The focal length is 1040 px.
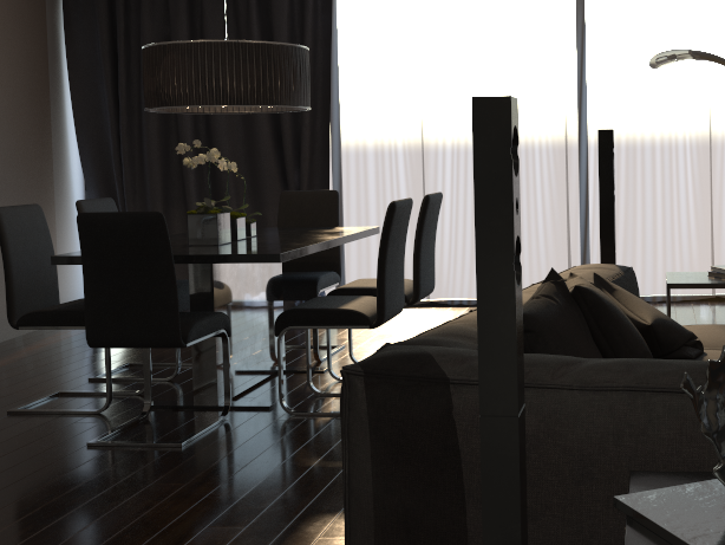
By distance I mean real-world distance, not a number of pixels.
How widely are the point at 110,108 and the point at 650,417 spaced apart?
21.8 feet

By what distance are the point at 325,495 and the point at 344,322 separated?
1176mm

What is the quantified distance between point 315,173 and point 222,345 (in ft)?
10.7

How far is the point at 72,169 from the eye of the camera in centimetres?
829

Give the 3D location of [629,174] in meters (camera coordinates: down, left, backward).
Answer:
(-0.74, -2.01, -7.66)

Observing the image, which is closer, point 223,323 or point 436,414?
point 436,414

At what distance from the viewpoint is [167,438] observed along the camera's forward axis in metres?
4.63

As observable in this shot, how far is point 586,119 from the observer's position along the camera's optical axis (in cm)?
763

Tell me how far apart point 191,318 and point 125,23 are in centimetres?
407

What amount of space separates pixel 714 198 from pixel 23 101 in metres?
4.99

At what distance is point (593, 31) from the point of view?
24.7ft

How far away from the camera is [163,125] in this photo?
26.4 feet

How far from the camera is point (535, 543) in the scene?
2233 mm

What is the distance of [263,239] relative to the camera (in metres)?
5.39

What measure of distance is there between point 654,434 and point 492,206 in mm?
649

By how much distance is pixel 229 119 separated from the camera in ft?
26.2

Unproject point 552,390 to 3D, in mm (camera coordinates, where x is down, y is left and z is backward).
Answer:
(258, -410, -2245)

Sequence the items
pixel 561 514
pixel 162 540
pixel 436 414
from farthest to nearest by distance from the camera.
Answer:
1. pixel 162 540
2. pixel 436 414
3. pixel 561 514

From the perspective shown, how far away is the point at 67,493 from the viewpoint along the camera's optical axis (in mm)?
3955

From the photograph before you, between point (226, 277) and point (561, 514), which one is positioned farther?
point (226, 277)

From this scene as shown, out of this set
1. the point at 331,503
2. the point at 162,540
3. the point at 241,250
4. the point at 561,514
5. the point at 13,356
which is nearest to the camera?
the point at 561,514

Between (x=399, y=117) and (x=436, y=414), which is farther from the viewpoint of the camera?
(x=399, y=117)

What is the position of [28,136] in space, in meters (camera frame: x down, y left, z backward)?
(-0.96, 2.28, -7.67)
